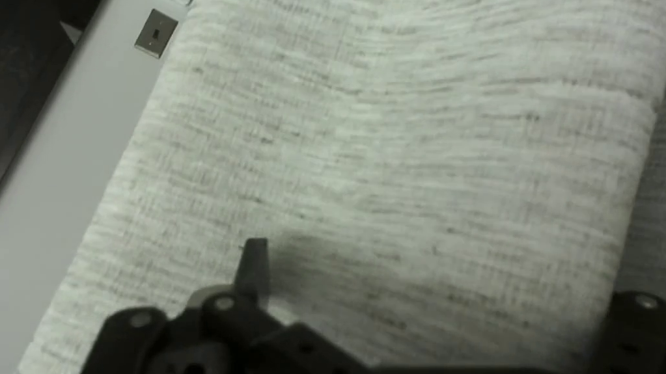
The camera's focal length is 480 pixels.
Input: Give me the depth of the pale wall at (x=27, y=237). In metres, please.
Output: Its depth is about 1.078 m.
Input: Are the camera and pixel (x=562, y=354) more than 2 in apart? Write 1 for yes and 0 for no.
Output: 1
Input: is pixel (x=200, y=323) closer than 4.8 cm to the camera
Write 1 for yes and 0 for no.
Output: 0
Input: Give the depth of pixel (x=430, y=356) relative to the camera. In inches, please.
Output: Maybe 5.0 in.
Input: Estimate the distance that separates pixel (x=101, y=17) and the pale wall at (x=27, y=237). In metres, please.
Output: Just about 0.574 m.
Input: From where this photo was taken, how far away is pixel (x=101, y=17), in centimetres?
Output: 117.9 cm, roughly.
